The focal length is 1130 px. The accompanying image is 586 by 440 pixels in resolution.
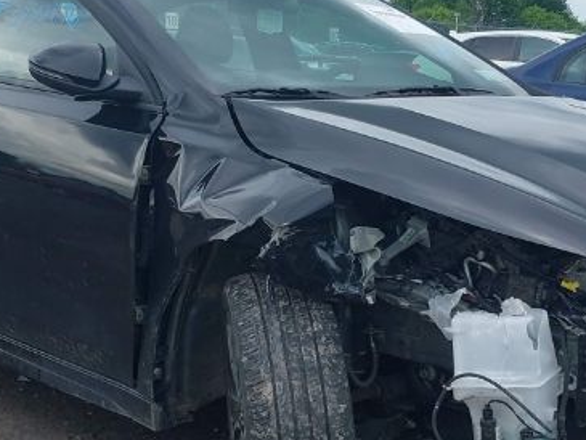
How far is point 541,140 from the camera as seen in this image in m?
3.31

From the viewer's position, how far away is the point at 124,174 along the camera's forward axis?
333 centimetres

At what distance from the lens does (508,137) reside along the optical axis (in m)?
3.28

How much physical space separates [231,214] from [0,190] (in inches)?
41.8

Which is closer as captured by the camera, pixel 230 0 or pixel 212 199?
pixel 212 199

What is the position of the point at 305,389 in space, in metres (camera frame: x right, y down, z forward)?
(0.03, 0.44, 2.94)

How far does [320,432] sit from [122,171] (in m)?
0.99

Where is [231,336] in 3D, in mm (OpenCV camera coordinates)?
(-166, 316, 3070)

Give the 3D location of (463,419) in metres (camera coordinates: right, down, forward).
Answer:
(0.46, 0.54, 3.08)

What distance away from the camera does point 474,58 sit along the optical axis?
15.1 ft

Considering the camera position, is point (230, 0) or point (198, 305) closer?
point (198, 305)

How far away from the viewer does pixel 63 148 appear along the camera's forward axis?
3.53m

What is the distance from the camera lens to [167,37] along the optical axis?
3.53 m

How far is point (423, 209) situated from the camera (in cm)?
298

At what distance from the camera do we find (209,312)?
3.28m

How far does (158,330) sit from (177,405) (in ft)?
0.80

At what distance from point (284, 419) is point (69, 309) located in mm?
966

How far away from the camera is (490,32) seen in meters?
14.8

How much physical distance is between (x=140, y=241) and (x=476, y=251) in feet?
3.21

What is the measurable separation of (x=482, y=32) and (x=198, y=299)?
12.4 m
